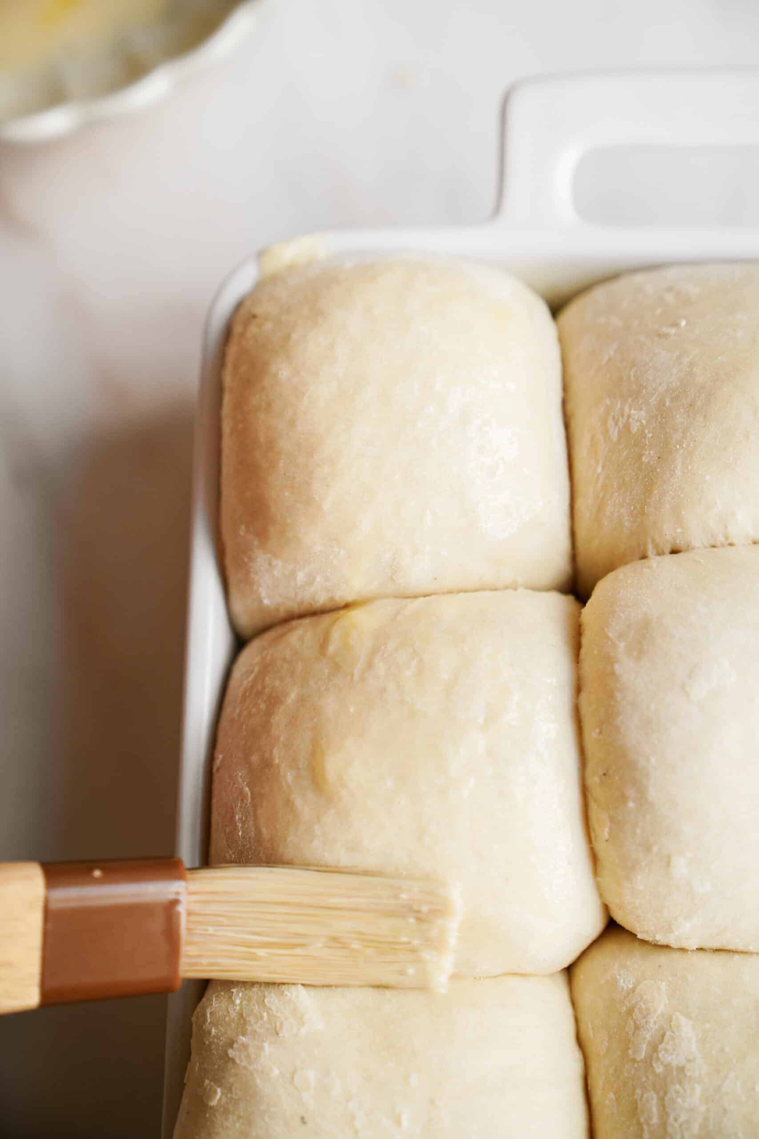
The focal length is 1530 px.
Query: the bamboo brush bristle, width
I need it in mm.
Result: 20
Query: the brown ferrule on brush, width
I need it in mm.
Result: 29
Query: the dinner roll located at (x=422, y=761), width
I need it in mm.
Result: 76
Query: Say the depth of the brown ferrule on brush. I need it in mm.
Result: 268
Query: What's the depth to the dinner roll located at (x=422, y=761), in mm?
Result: 285
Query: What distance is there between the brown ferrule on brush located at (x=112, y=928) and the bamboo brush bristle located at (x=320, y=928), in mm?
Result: 38
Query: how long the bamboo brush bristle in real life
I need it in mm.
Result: 49
